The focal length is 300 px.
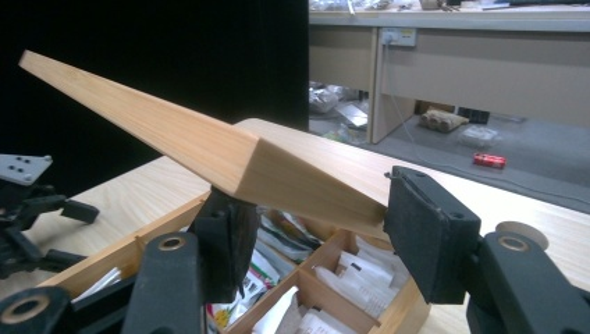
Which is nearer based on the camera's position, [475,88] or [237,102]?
[237,102]

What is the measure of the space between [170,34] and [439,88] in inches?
48.49

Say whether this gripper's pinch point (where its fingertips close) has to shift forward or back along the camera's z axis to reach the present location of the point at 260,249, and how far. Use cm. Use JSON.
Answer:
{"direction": "forward", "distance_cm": 14.2}

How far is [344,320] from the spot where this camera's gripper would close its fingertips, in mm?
151

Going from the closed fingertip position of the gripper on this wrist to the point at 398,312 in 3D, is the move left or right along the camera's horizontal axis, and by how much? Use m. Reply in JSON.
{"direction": "right", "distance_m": 0.059}

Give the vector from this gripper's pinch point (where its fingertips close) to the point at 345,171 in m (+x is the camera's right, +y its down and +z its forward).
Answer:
(0.072, 0.001, 0.368)

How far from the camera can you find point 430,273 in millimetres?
73

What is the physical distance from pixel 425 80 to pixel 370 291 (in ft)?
4.922

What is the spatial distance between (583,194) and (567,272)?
4.712ft

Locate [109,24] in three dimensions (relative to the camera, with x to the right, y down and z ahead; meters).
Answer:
(-0.480, -0.370, 0.778)

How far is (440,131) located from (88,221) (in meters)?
1.933

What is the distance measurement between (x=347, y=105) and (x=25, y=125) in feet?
6.270

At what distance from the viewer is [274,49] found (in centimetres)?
124.8

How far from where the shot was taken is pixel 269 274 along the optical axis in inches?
9.17

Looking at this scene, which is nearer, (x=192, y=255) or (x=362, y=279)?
(x=192, y=255)

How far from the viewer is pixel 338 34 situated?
5.547 feet

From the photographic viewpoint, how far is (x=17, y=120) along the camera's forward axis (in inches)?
26.85

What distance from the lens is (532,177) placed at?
1443mm

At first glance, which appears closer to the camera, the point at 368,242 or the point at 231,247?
the point at 231,247

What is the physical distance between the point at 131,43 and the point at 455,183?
87.1cm

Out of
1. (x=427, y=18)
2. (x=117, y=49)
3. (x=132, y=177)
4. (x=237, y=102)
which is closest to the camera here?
(x=132, y=177)

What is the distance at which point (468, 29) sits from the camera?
1.298 m

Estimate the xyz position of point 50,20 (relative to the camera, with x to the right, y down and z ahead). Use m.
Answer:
(-0.560, -0.337, 0.690)

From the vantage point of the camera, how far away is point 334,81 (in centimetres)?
186.6

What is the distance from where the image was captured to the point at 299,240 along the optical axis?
0.936 ft

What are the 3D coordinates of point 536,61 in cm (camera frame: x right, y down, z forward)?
(96.7, -42.0, 120.0)

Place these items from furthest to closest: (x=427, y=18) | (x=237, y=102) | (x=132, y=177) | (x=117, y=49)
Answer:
1. (x=427, y=18)
2. (x=237, y=102)
3. (x=117, y=49)
4. (x=132, y=177)
